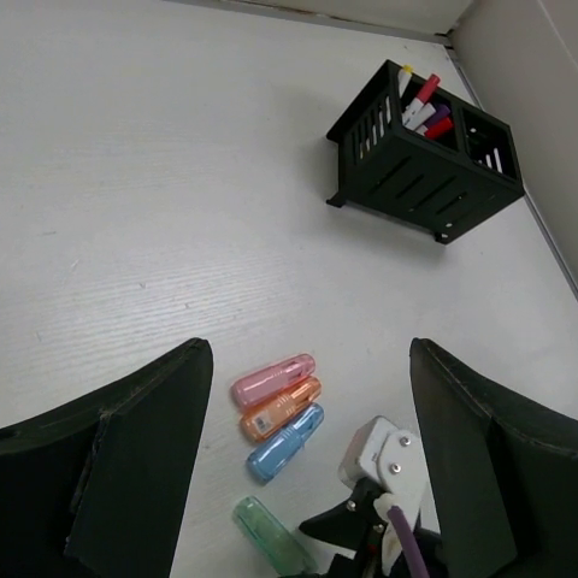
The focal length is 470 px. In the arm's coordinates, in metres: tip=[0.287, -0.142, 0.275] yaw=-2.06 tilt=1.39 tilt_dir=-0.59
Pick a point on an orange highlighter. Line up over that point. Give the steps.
Orange highlighter: at (264, 420)
Spot straight below the gripper: (148, 455)
Error right in the image ≈ 0.088 m
Error up in the image ≈ 0.033 m
Image right, in the arm's axes = (cos(yaw), sin(yaw)) = (cos(-2.06), sin(-2.06)) = (-0.470, -0.883)
Image up, in the arm's axes = (-sin(yaw), cos(yaw)) = (0.883, -0.470)
Move = error right * image right + error up * image up = 0.088 * (-0.470, -0.883) + 0.033 * (0.883, -0.470) = (-0.012, -0.093) m
New position = tip + move = (0.287, -0.142) + (-0.012, -0.093) = (0.275, -0.235) m
Distance to move = sqrt((-0.012)^2 + (-0.093)^2) = 0.094 m
Lined up to begin with (within 0.02 m)? 0.094 >= 0.02, so no
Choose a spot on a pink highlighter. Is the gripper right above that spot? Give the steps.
Pink highlighter: at (271, 379)
Spot straight below the gripper: (148, 455)
Error right in the image ≈ 0.092 m
Error up in the image ≈ 0.069 m
Image right, in the arm's axes = (cos(yaw), sin(yaw)) = (cos(-2.06), sin(-2.06)) = (-0.470, -0.883)
Image up, in the arm's axes = (-sin(yaw), cos(yaw)) = (0.883, -0.470)
Move = error right * image right + error up * image up = 0.092 * (-0.470, -0.883) + 0.069 * (0.883, -0.470) = (0.018, -0.114) m
New position = tip + move = (0.287, -0.142) + (0.018, -0.114) = (0.305, -0.256) m
Distance to move = sqrt(0.018^2 + (-0.114)^2) = 0.115 m
Lined up (within 0.02 m)? 0.115 >= 0.02, so no
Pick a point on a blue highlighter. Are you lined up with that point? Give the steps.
Blue highlighter: at (273, 454)
Spot straight below the gripper: (148, 455)
Error right in the image ≈ 0.098 m
Error up in the image ≈ 0.007 m
Image right, in the arm's axes = (cos(yaw), sin(yaw)) = (cos(-2.06), sin(-2.06)) = (-0.470, -0.883)
Image up, in the arm's axes = (-sin(yaw), cos(yaw)) = (0.883, -0.470)
Move = error right * image right + error up * image up = 0.098 * (-0.470, -0.883) + 0.007 * (0.883, -0.470) = (-0.040, -0.090) m
New position = tip + move = (0.287, -0.142) + (-0.040, -0.090) = (0.247, -0.232) m
Distance to move = sqrt((-0.040)^2 + (-0.090)^2) = 0.098 m
Lined up (within 0.02 m)? 0.098 >= 0.02, so no
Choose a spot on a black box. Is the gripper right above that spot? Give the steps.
Black box: at (437, 186)
Spot straight below the gripper: (148, 455)
Error right in the image ≈ 0.241 m
Error up in the image ≈ 0.289 m
Image right, in the arm's axes = (cos(yaw), sin(yaw)) = (cos(-2.06), sin(-2.06)) = (-0.470, -0.883)
Image up, in the arm's axes = (-sin(yaw), cos(yaw)) = (0.883, -0.470)
Move = error right * image right + error up * image up = 0.241 * (-0.470, -0.883) + 0.289 * (0.883, -0.470) = (0.142, -0.349) m
New position = tip + move = (0.287, -0.142) + (0.142, -0.349) = (0.429, -0.491) m
Distance to move = sqrt(0.142^2 + (-0.349)^2) = 0.377 m
Lined up (within 0.02 m)? 0.377 >= 0.02, so no
